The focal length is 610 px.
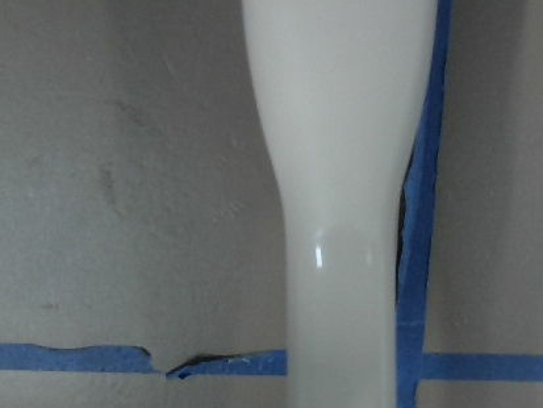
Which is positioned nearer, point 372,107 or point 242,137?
point 372,107

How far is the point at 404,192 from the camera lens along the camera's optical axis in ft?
0.593

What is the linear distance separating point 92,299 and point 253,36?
0.367 ft

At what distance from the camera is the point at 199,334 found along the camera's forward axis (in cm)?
19.8

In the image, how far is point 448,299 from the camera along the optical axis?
189mm

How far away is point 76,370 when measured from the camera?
204 millimetres

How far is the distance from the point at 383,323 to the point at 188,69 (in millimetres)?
92

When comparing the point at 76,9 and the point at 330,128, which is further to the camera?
the point at 76,9

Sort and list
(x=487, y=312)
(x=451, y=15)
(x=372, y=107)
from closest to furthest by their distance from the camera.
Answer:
(x=372, y=107) → (x=451, y=15) → (x=487, y=312)

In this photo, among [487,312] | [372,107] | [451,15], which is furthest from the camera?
[487,312]

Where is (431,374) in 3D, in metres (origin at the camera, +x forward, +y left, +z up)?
(0.197, -0.053, -0.056)

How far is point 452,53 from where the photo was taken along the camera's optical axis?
0.170 meters

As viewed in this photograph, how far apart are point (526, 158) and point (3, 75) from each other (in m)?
0.152

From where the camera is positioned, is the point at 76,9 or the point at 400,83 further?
the point at 76,9

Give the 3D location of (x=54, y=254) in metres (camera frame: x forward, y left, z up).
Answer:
(0.193, 0.068, -0.016)

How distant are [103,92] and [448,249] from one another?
0.112 metres

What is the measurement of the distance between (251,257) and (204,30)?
0.222 feet

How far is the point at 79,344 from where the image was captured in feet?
0.660

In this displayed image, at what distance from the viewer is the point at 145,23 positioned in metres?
0.173

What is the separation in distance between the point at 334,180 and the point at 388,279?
0.025 m

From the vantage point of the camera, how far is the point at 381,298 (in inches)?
5.03

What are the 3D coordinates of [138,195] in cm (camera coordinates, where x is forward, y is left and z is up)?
(18.6, 4.0, 0.2)

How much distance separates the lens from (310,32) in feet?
0.375
